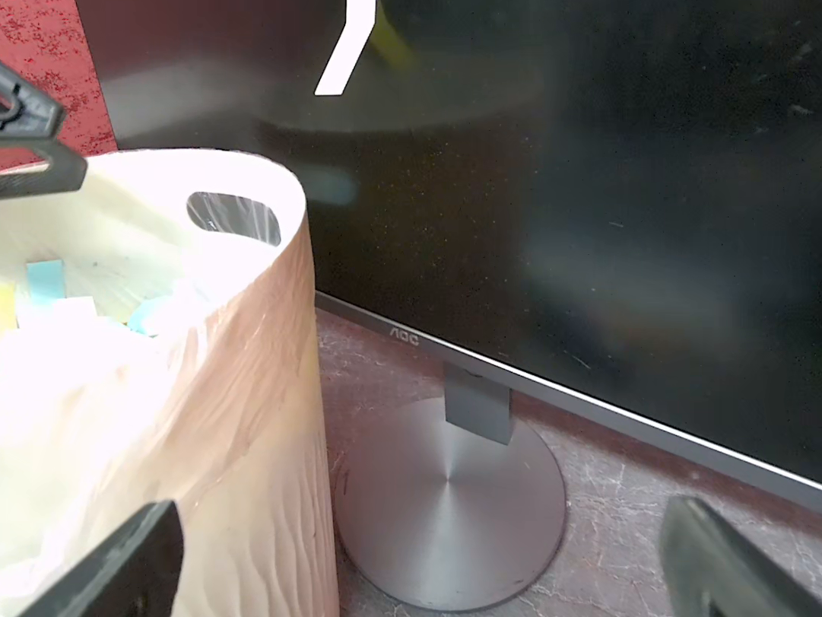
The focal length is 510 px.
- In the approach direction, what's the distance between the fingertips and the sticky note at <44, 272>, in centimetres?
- approx. 23.5 centimetres
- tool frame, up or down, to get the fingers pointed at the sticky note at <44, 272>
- down
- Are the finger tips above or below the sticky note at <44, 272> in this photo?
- below
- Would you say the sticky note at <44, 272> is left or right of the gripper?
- left
